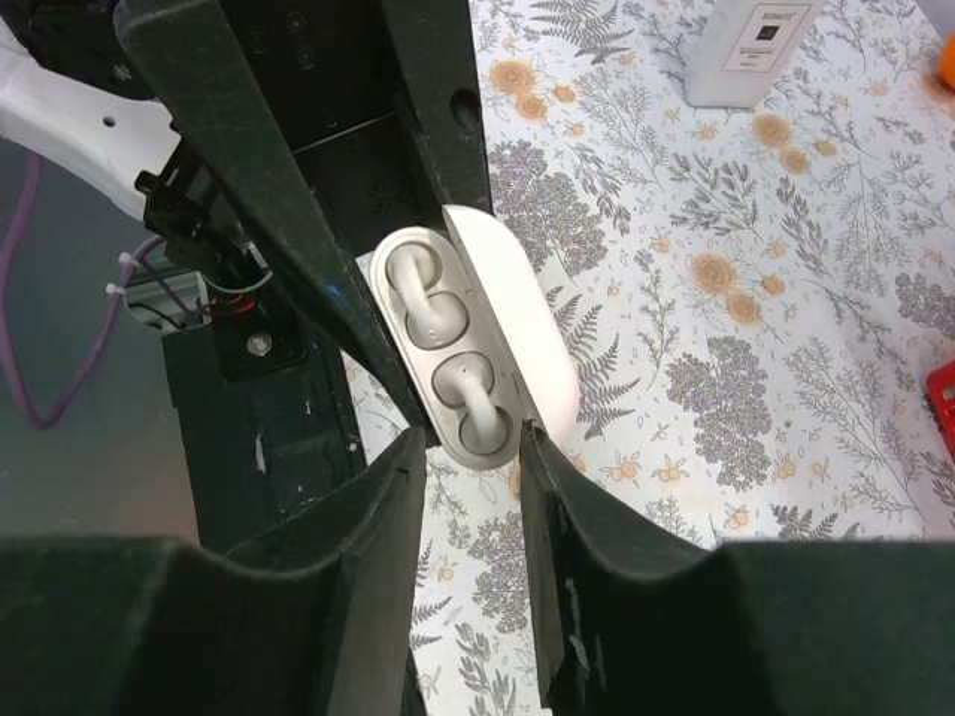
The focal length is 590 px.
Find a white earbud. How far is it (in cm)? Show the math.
Position in the image: (463, 381)
Edge pixels: (452, 358), (500, 448)
Size in the image = √((500 - 452)² + (448 - 358)²) = 102 px
Real size ≈ 2.7 cm
Distance from the camera = focal length × real size / size in the image = 590 × 2.7 / 102 = 15.6 cm
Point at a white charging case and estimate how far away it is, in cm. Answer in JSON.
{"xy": [485, 267], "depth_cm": 13.5}
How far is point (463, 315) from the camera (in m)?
0.151
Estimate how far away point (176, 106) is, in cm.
12.6
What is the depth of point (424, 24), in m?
0.136
